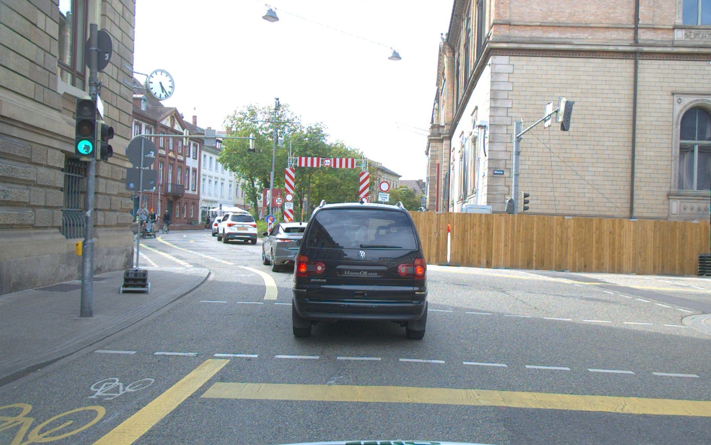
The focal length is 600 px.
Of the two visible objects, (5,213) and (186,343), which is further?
(5,213)

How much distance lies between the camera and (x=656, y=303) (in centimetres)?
1375

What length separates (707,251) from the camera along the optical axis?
22796 mm

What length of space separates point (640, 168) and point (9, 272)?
26.2 metres

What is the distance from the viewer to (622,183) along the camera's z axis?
2800cm

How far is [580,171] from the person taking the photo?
91.4ft

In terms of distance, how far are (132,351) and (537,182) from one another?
79.1ft

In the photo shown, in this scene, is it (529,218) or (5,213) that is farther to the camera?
(529,218)

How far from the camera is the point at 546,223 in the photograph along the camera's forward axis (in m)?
23.0

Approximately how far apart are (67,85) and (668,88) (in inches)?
1002

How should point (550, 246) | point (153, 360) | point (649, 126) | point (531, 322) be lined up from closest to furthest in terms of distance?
1. point (153, 360)
2. point (531, 322)
3. point (550, 246)
4. point (649, 126)

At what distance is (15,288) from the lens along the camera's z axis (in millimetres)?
10705

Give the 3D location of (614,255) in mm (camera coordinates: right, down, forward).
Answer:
(9693, 1339, 22901)

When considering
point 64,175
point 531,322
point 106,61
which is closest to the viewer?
point 106,61

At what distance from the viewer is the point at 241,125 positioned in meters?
59.2

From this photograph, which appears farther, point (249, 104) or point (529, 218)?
point (249, 104)

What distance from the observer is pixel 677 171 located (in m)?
27.9

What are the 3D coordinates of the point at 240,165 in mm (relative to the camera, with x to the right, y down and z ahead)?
(-10872, -4590, 53688)

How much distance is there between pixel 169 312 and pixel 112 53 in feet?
12.9

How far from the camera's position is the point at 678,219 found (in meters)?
22.9

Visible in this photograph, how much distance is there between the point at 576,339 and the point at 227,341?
4.80m

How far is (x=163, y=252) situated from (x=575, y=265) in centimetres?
1648

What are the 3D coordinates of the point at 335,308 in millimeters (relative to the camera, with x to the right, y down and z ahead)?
(-294, 990, 6913)
